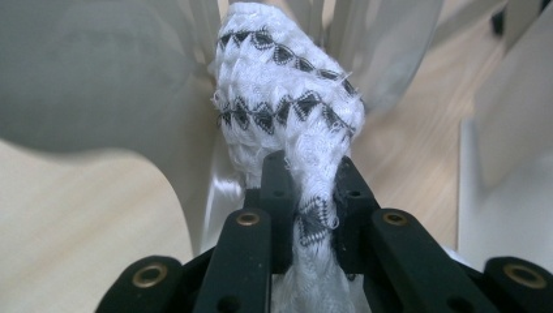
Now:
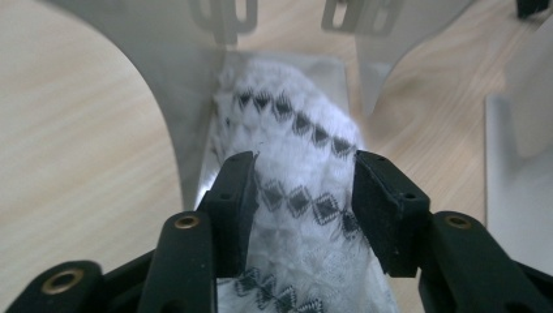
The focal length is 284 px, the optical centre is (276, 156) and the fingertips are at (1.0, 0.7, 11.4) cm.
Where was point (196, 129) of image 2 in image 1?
[196, 168]
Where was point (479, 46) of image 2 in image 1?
[456, 68]
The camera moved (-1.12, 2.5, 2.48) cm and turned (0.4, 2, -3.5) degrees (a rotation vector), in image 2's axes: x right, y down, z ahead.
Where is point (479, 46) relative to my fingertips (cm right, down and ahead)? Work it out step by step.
Match in image 1: (456, 68)
Lens distortion: small
Corrected for the turn = (456, 68) rotated by (-0.4, -2, 3.5) degrees = (447, 83)
Shift in y = 83 − 46 = 37 px
Pixels from centre = 83 − 156 = -73 px
Depth = (focal length × move down − pixels from centre × move ahead) / shift = (284 × 2.5 − (-73) × 2.48) / 37 = (710 − (-181.04)) / 37 = 891.04 / 37 = 24.1 cm
Right of the camera ≈ 17.4 cm
Down from the camera ≈ -9.5 cm
From the fingertips = (right, down, depth) − fingertips = (17.4, -9.5, 24.1) − (1.0, 0.7, 11.4) = (16.4, -10.2, 12.7) cm
Between the fingers? no
